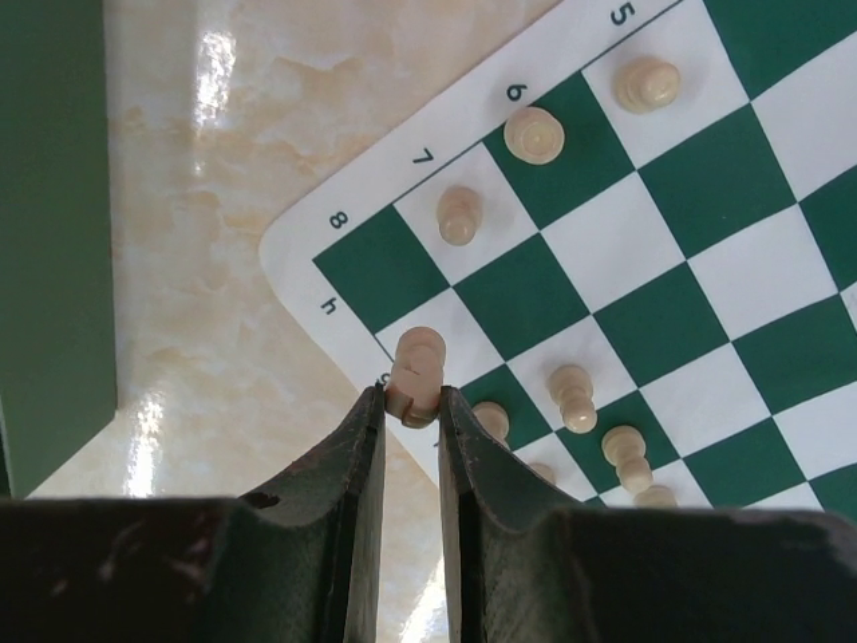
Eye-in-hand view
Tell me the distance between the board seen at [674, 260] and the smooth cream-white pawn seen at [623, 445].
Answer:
Approximately 7.3 cm.
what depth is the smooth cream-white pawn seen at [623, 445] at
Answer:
20.2 cm or so.
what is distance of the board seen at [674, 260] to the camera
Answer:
Its depth is about 18.3 cm.
